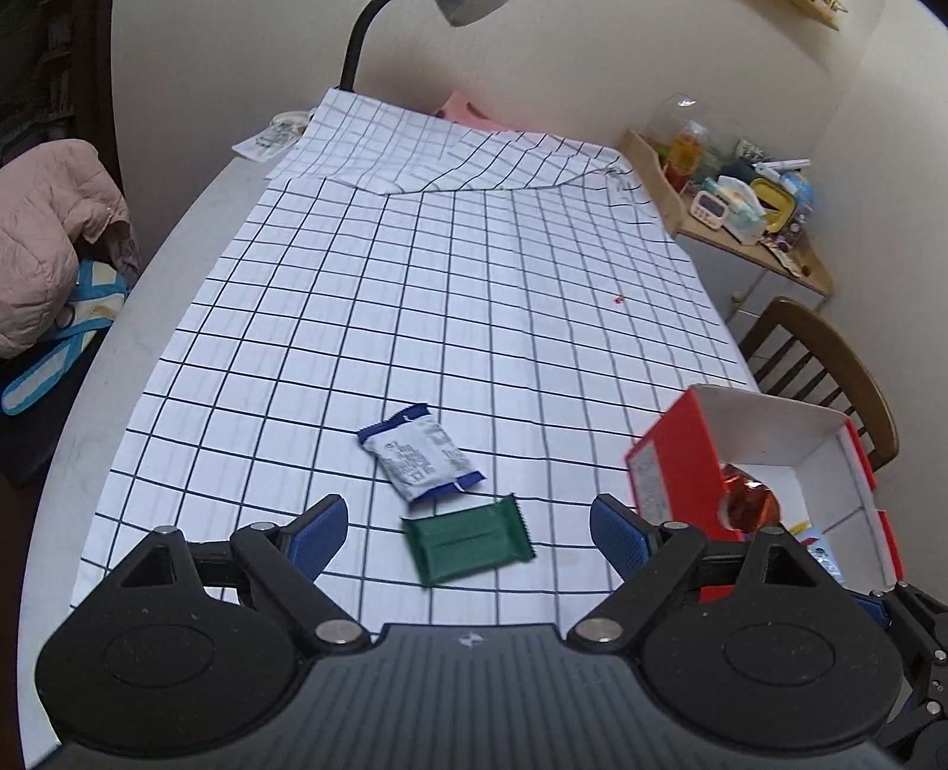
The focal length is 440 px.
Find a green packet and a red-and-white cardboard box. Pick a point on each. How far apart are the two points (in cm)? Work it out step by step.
Green packet: at (481, 538), depth ≈ 31.2 cm
Red-and-white cardboard box: at (804, 450), depth ≈ 42.6 cm
Gap across the image ≈ 40.2 cm
Depth gap = 42.6 - 31.2 = 11.4 cm
Total distance = sqrt(gap across the image^2 + depth gap^2) = sqrt(40.2^2 + 11.4^2) = 41.8 cm
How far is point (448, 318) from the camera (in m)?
0.456
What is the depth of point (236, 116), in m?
0.766
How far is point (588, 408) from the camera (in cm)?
43.0
